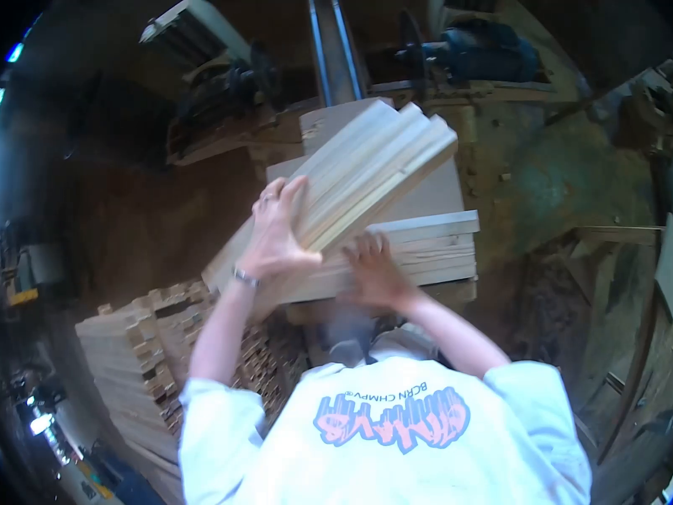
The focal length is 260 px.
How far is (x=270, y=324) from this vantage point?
1.08 m

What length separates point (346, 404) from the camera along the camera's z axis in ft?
0.96

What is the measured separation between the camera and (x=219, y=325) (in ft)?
1.12

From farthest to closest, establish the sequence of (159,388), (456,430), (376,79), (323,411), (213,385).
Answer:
(376,79) → (159,388) → (213,385) → (323,411) → (456,430)

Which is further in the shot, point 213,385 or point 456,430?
point 213,385

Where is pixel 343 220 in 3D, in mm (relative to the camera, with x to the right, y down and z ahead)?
(10, -46, 367)

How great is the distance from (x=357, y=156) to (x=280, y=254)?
0.598 ft

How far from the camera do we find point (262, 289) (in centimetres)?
40.0

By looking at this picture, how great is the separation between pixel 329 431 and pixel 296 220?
299 mm

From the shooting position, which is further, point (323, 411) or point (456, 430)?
point (323, 411)

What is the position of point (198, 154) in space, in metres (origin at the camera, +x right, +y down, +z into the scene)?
(-0.686, -0.491, 1.087)

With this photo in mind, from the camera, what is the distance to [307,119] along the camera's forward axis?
0.60 metres

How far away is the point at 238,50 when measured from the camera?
2.046 ft

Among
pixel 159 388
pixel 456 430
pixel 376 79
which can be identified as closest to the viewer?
pixel 456 430

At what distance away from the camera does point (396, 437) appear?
0.738 ft

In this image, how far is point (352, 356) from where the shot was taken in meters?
0.53

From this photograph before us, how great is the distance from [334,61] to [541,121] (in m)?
1.27

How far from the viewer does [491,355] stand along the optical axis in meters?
0.33

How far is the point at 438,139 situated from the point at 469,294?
37.0 centimetres

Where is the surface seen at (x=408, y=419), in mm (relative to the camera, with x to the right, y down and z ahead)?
(85, 203, 259)

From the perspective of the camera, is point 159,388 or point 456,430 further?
point 159,388

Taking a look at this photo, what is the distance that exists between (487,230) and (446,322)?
1069 mm

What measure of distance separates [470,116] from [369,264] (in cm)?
106.3
